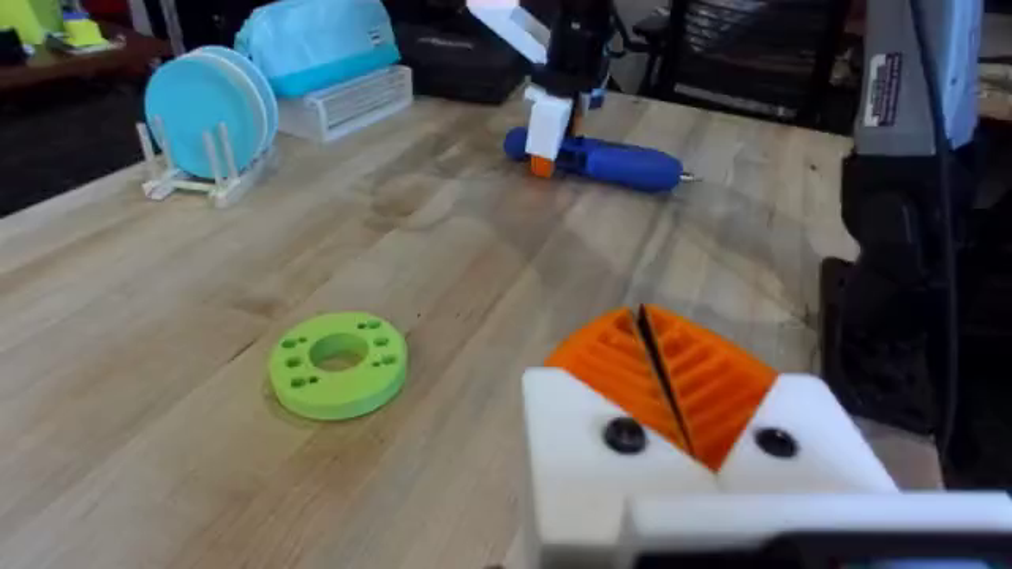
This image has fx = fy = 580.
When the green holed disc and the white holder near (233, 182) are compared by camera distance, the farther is the white holder.
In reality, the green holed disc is 8.8 cm wide.
